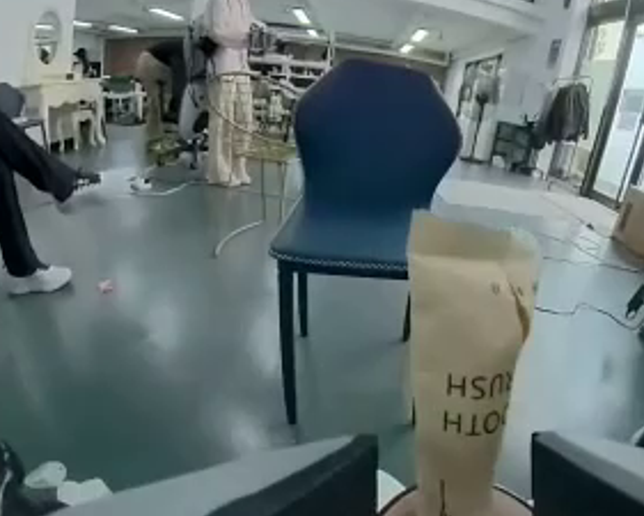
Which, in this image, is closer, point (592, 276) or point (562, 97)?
point (592, 276)

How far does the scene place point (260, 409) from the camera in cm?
86.5

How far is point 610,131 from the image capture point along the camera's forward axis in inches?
122.73

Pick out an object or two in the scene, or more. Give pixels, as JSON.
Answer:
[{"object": "toothbrush", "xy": [466, 345]}]

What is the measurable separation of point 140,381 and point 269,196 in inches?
65.87

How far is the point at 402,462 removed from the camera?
705mm

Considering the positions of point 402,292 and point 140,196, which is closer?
point 402,292

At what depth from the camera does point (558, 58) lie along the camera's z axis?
380.4 cm

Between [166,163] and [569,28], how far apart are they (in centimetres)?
530.0

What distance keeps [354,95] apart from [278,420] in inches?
33.38

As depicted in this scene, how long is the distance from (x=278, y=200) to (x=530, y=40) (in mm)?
5380

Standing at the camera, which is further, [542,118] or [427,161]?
[542,118]

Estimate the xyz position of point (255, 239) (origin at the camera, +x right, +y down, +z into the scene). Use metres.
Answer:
(-0.329, -0.090, 1.782)

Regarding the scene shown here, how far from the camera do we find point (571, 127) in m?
3.388

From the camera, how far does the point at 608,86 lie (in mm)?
3075

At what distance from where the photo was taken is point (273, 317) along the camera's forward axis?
3.982 ft

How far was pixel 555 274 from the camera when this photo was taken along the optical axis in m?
1.563

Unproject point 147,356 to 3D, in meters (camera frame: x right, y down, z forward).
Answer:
(-0.533, 0.284, 1.045)
